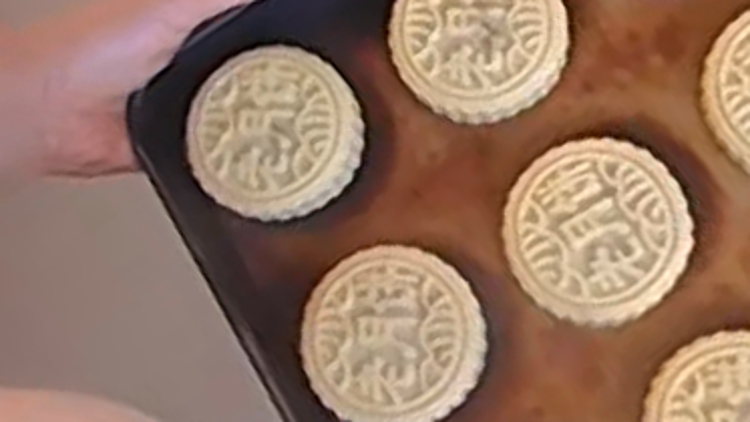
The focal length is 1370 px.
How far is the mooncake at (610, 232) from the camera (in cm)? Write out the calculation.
Edges: (501, 232), (694, 232)
True size ≈ 7.6 cm
Size in the image = 694 - 501 = 193 px
Depth = focal length × true size / size in the image = 1370 × 7.6 / 193 = 53.9 cm
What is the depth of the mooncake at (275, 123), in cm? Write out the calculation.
Edges: (184, 133), (365, 133)
True size ≈ 7.6 cm
Size in the image = 365 - 184 = 181 px
Depth = focal length × true size / size in the image = 1370 × 7.6 / 181 = 57.5 cm
